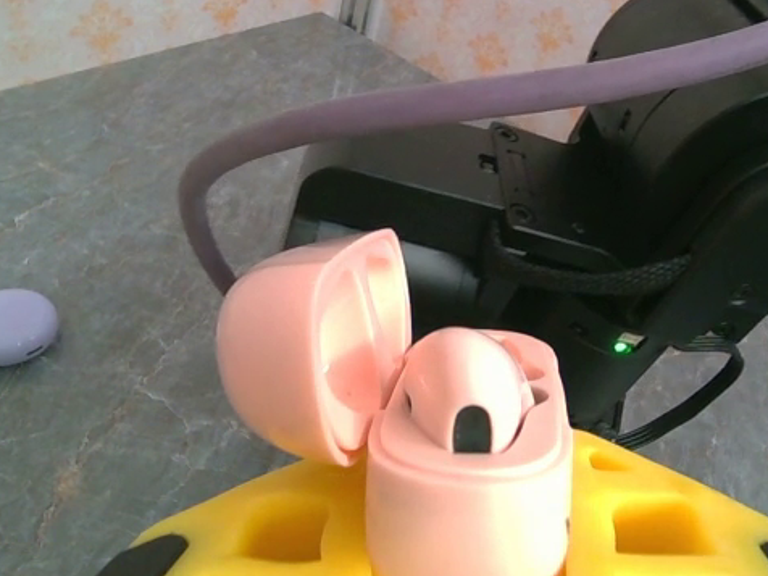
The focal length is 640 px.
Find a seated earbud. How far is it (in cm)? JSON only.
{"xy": [467, 389], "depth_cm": 6.4}
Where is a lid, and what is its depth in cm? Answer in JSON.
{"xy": [317, 321], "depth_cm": 6.9}
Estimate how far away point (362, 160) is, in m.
0.153
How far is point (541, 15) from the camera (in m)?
0.735
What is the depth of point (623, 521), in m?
0.073
